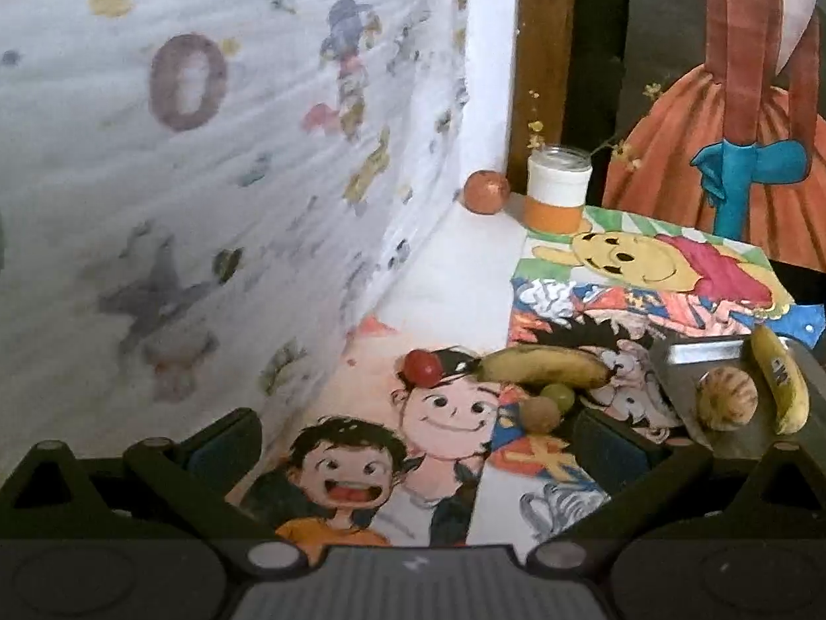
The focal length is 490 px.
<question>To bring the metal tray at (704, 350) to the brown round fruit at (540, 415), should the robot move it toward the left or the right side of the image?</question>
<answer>Left</answer>
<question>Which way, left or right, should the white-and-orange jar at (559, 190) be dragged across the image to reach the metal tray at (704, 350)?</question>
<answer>Right</answer>
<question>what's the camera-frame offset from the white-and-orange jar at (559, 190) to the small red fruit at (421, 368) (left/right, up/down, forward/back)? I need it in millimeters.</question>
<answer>179 mm to the left, 189 mm down and 235 mm back</answer>
